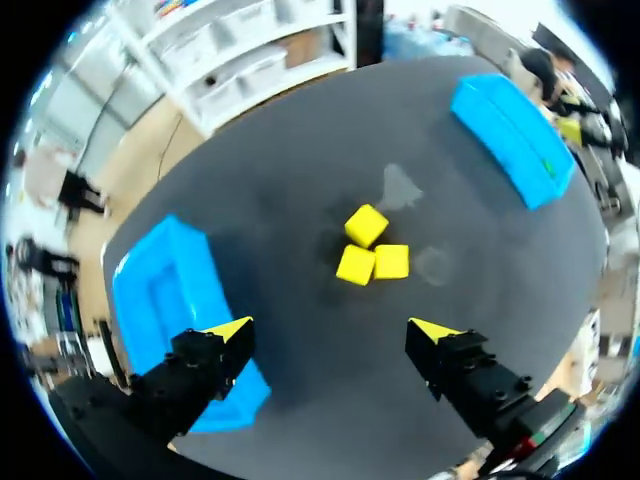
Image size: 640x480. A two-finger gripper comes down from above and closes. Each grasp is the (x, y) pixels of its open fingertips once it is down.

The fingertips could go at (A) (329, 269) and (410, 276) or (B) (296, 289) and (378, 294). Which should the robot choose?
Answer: A

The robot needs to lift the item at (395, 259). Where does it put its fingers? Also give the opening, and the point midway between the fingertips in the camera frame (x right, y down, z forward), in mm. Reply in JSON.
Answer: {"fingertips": [[371, 239], [371, 294]], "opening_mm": 58, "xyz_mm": [44, 23, 215]}

